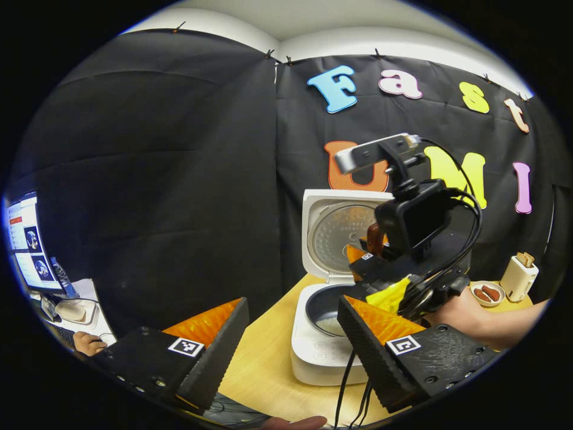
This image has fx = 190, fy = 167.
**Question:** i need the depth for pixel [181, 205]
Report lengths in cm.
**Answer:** 63.8 cm, roughly.

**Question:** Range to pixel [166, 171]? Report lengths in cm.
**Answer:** Its depth is about 58.1 cm.

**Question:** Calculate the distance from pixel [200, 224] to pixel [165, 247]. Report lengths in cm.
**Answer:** Best guess: 17.5 cm.

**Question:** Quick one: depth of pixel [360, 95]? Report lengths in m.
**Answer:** The camera is 0.728 m from pixel [360, 95].

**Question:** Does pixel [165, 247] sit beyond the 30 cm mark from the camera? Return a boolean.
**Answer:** true

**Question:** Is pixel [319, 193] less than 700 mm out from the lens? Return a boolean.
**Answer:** true

